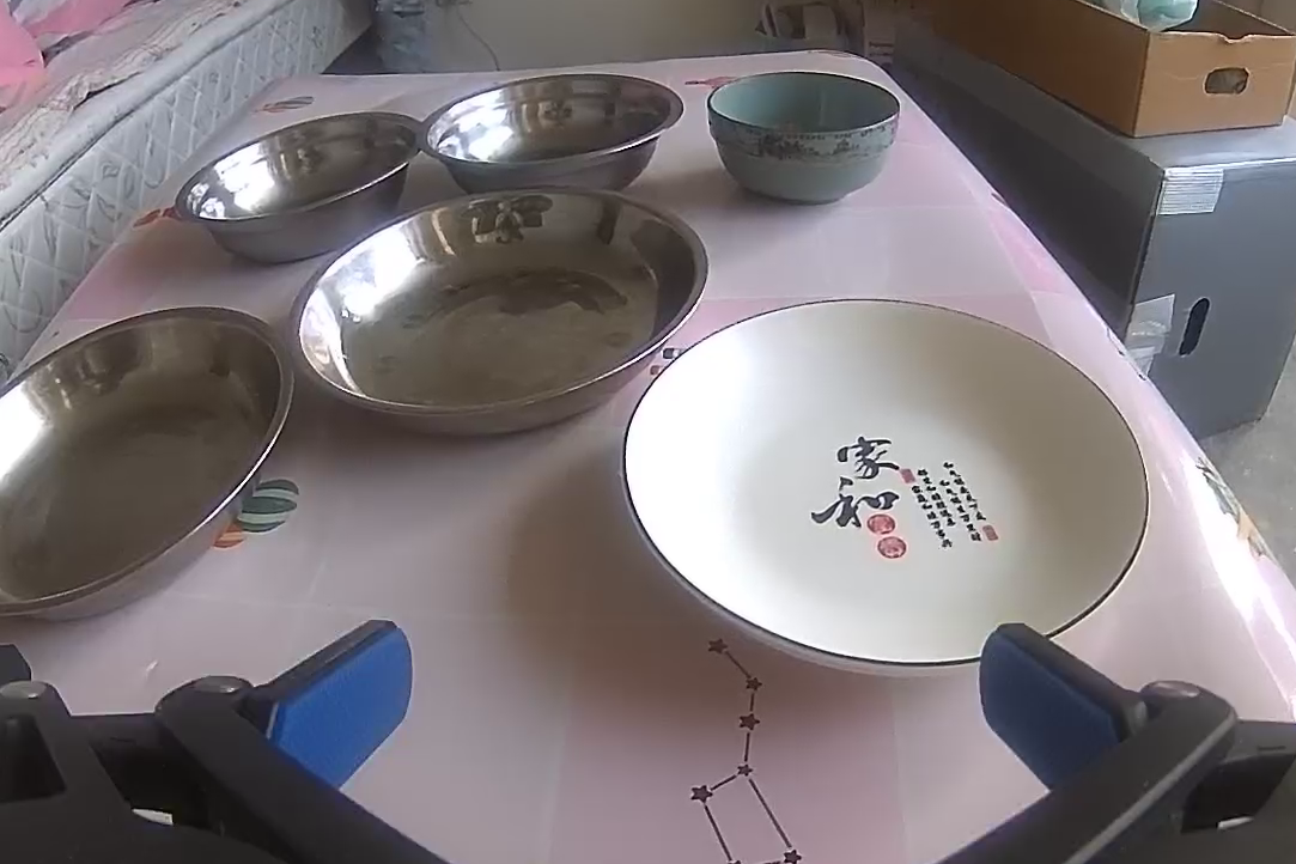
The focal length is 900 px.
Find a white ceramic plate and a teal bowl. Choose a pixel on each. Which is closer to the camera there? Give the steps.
White ceramic plate: pixel (875, 484), depth ≈ 32.4 cm
Teal bowl: pixel (809, 138), depth ≈ 46.7 cm
Compare the depths: 32.4 < 46.7
Closer: white ceramic plate
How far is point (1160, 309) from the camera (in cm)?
86.5
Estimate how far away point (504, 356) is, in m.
0.408
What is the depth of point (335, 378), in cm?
36.5
